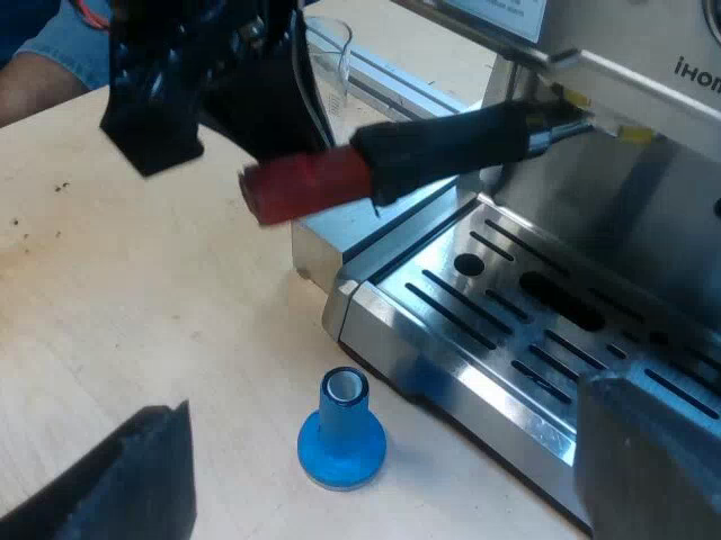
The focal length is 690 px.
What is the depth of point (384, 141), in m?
0.271
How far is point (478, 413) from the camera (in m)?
0.375
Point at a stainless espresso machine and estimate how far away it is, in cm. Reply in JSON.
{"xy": [665, 45], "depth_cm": 22.5}
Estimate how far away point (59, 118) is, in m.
0.603
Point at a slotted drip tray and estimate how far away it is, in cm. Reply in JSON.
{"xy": [530, 304], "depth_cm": 41.0}
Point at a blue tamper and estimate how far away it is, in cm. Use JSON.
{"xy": [340, 434], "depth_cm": 36.1}
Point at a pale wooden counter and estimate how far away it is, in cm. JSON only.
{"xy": [135, 281], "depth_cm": 48.1}
